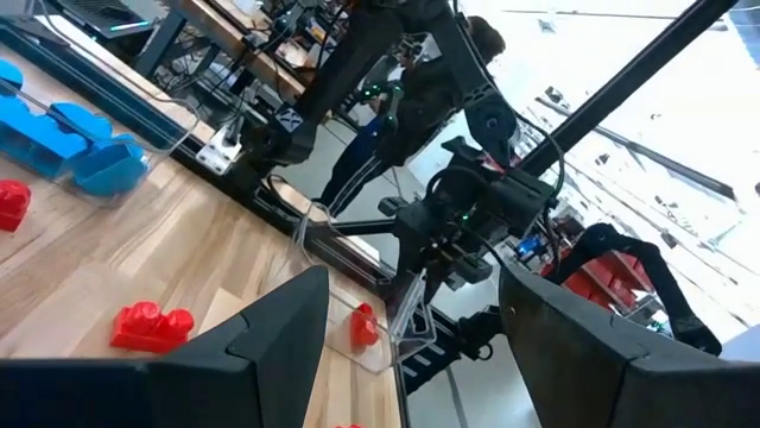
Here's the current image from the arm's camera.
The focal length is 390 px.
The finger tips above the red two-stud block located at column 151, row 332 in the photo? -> yes
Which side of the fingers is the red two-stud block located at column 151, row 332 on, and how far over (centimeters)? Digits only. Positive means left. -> 23.0
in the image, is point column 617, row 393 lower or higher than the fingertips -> lower
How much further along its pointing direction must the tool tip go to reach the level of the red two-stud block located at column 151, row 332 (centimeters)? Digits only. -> 20.5
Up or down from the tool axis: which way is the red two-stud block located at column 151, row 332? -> down
